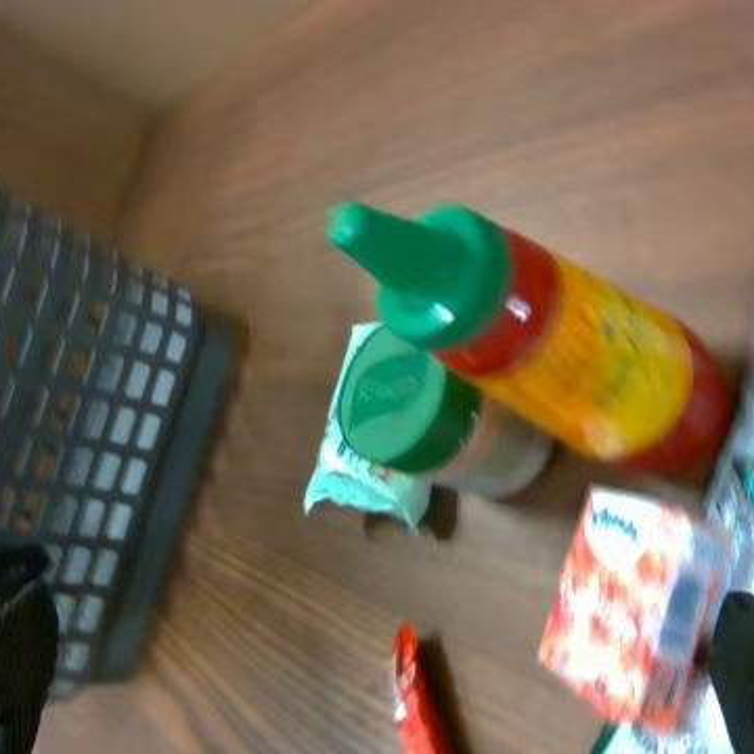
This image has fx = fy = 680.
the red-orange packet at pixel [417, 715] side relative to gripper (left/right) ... right
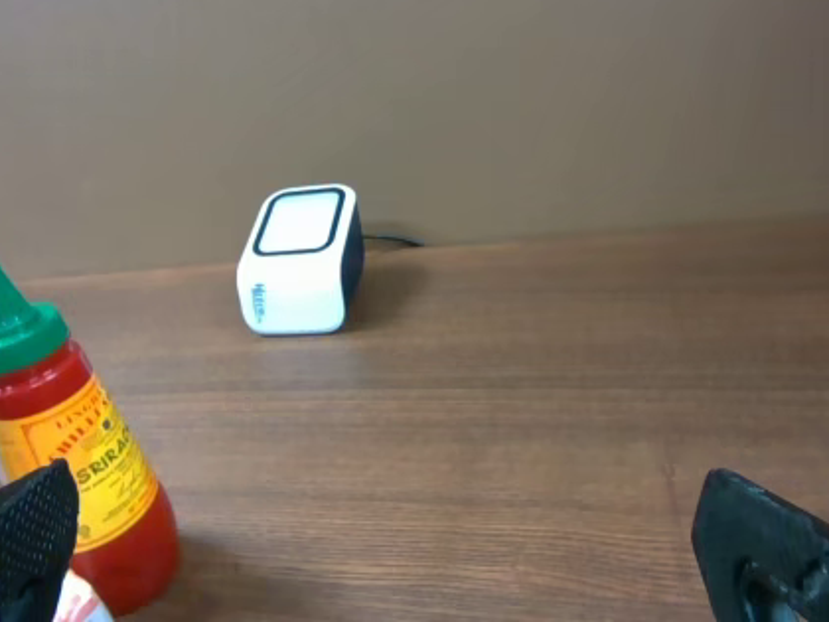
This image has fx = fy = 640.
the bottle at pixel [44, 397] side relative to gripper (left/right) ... left
